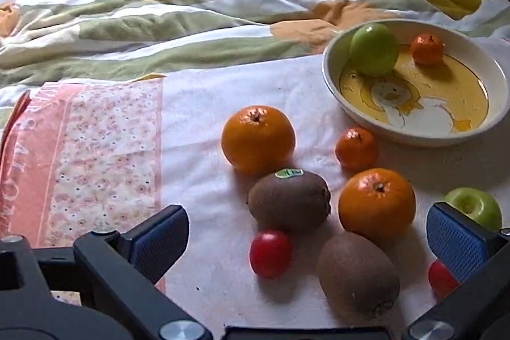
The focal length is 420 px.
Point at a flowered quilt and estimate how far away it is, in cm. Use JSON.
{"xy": [144, 16], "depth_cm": 87.4}
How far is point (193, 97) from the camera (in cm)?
44.0
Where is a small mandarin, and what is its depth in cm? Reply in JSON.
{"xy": [428, 50], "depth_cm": 45.9}
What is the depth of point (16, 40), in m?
0.822
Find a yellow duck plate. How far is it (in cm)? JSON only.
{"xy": [498, 106], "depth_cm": 39.7}
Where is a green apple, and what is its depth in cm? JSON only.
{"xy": [374, 50], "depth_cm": 43.5}
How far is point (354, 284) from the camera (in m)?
0.256
